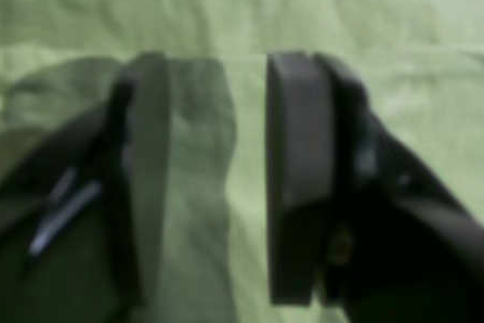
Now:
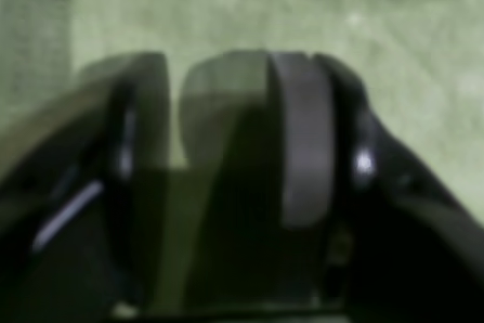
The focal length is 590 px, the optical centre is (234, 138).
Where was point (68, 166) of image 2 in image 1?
on the gripper
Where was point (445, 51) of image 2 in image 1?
hidden
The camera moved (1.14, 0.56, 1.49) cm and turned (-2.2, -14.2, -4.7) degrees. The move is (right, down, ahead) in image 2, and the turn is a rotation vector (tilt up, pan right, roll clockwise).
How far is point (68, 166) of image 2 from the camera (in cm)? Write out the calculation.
Same point in image 1: it moves with the camera, so can't triangulate
Depth by eye ≈ 8.7 cm
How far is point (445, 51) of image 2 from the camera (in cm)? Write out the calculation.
Same point in image 1: hidden, so can't triangulate
Depth by eye ≈ 13.4 cm
